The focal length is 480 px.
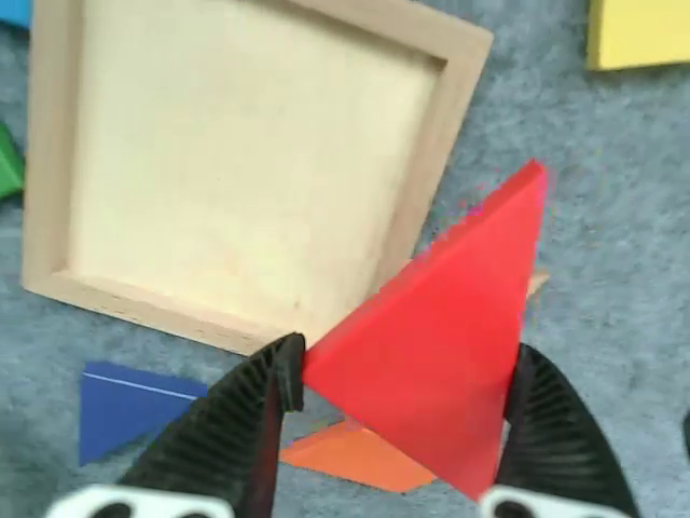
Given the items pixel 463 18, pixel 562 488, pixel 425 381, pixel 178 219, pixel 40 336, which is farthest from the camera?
pixel 40 336

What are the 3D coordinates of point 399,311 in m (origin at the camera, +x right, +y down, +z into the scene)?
(0.009, 0.011, 0.105)

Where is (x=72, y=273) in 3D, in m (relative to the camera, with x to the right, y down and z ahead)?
(-0.096, 0.005, 0.164)

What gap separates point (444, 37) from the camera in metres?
0.132

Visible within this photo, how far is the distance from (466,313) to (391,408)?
31 millimetres

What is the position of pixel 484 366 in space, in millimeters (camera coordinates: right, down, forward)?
(29, 24, 112)

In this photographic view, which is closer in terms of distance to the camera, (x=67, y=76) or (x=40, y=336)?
(x=67, y=76)

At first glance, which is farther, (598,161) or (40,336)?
(40,336)

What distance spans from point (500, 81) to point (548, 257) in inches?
2.36

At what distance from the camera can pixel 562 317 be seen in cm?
17.3

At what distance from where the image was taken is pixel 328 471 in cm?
18.9

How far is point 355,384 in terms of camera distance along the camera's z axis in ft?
0.373

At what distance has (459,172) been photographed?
15.5 centimetres

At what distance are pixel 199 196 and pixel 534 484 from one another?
12.6 centimetres

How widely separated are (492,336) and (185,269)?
0.354 feet

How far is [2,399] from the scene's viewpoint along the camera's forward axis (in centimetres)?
19.4

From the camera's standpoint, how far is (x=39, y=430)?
199 millimetres

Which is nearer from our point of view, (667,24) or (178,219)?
(667,24)

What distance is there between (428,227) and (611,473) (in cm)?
9.8

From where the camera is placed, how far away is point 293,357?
4.32 inches

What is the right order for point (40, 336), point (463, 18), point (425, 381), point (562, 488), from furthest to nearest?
point (40, 336) > point (463, 18) > point (425, 381) > point (562, 488)

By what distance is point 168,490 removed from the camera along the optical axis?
7.5 cm

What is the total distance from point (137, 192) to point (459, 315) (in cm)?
11.3
